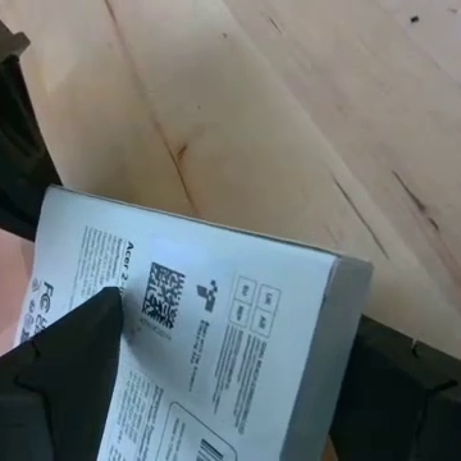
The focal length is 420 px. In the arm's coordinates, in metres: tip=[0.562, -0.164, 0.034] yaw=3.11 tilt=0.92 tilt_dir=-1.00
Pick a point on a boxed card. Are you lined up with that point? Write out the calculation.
Boxed card: pixel (194, 346)
Where the gripper would land, going straight down: (209, 307)
Gap right in the picture ≈ 0.006 m (measured parallel to the ground, though from here the point appears left of the landing spot)
Gap up in the picture ≈ -0.012 m
Picture right, in the arm's axes = (cos(yaw), sin(yaw)) = (cos(3.11), sin(3.11)) = (-1.000, 0.032)
Picture up, in the arm's axes = (-sin(yaw), cos(yaw)) = (-0.032, -1.000)
Move = gap right × picture right + gap up × picture up = 0.006 × (-1.000, 0.032) + (-0.012) × (-0.032, -1.000) = (-0.006, 0.012) m
Goal = tip + move = (0.562, -0.164) + (-0.006, 0.012) = (0.556, -0.152) m
Distance to move = √((-0.006)² + 0.012²) = 0.013 m
Lined up (within 0.02 m)? 0.013 < 0.02, so yes
